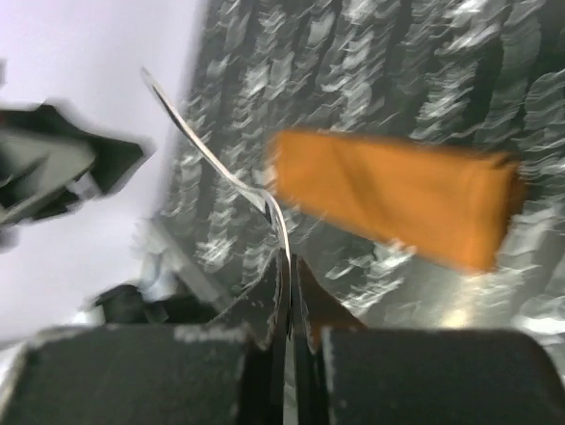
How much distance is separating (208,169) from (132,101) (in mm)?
258

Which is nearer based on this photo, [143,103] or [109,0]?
[109,0]

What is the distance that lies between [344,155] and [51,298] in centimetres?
73.5

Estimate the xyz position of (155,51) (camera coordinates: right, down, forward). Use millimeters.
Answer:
(-239, -303, 713)

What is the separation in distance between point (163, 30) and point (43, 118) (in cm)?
45.2

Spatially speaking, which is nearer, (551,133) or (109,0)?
(551,133)

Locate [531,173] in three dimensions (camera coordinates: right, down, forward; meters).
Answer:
(0.172, -0.027, 0.253)

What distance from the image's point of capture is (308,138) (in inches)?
15.70

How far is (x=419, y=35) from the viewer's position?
0.326m

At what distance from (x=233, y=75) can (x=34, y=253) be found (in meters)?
0.535

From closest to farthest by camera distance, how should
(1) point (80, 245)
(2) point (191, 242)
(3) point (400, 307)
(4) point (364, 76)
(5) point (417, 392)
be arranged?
(5) point (417, 392) → (3) point (400, 307) → (4) point (364, 76) → (2) point (191, 242) → (1) point (80, 245)

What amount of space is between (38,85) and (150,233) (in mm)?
320

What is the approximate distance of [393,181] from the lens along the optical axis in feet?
1.052

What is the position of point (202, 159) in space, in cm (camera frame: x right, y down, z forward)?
(-12.9, -8.6, 61.6)

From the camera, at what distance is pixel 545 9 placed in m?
0.252

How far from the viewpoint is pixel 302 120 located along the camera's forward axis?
0.436 m

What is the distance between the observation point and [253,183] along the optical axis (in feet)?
1.655

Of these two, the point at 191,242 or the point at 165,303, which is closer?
the point at 165,303

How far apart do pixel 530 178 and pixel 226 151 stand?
1.329 feet

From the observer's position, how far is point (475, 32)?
288 mm

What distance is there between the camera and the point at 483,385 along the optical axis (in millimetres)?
30

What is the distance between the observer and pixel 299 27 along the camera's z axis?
1.478ft

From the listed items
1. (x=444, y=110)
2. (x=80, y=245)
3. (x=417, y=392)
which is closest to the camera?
(x=417, y=392)
